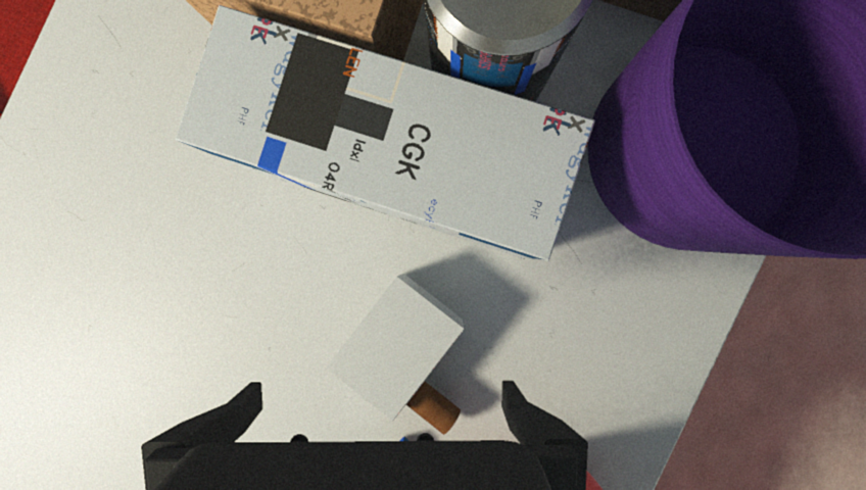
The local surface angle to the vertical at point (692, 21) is 2°.
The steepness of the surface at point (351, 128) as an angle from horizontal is 0°.
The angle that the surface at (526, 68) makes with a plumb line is 0°.
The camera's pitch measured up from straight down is 3°.
